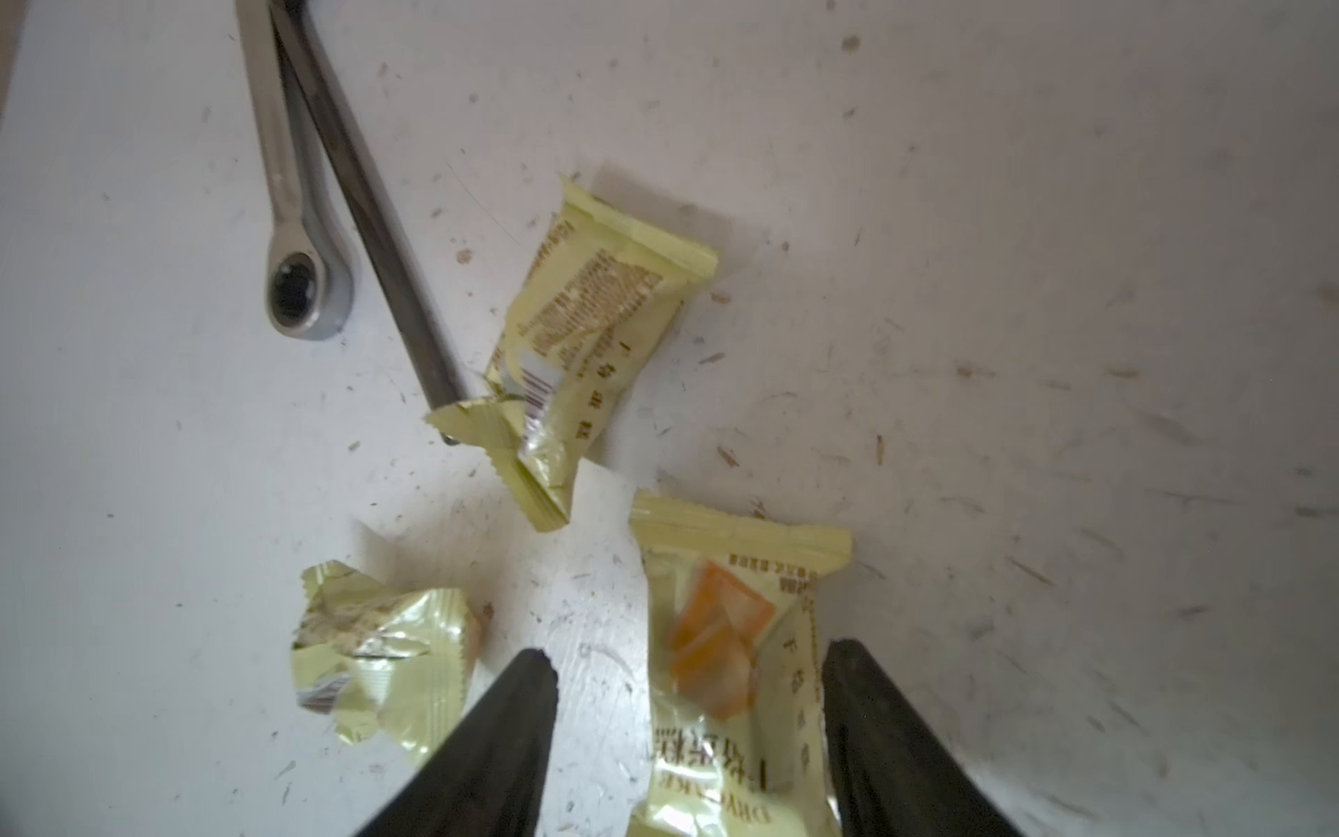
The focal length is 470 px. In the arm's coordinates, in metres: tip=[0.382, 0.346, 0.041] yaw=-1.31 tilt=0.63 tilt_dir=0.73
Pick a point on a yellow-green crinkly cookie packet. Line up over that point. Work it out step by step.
Yellow-green crinkly cookie packet: pixel (732, 651)
Going straight down, the gripper lands at: (685, 670)
Offset right in the image ≈ 0.010 m
Offset up in the image ≈ 0.003 m
Image right, in the arm's axes = (cos(yaw), sin(yaw)) = (cos(-1.31), sin(-1.31)) = (0.258, -0.966)
Image up, in the arm's axes = (-sin(yaw), cos(yaw)) = (0.966, 0.258)
Move = offset right × image right + offset up × image up = 0.010 × (0.258, -0.966) + 0.003 × (0.966, 0.258) = (0.005, -0.009) m
New position = tip + move = (0.382, 0.346) + (0.005, -0.009) = (0.387, 0.337) m
Length of the move = √(0.005² + (-0.009)²) = 0.010 m
Already lined up (within 0.02 m)? 0.010 < 0.02, so yes
